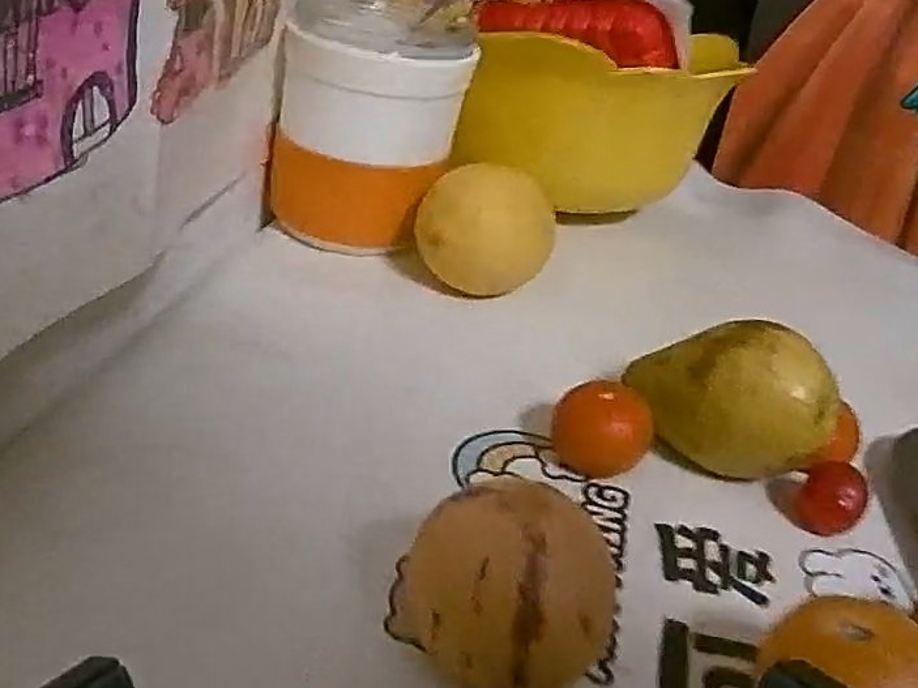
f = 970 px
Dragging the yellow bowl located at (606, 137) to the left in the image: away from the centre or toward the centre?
Toward the centre
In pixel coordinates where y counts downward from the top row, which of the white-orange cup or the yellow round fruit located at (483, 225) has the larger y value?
The yellow round fruit
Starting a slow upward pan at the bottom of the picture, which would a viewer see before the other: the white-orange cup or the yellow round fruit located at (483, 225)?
The yellow round fruit
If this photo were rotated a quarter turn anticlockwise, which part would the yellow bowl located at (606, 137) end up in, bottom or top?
Top
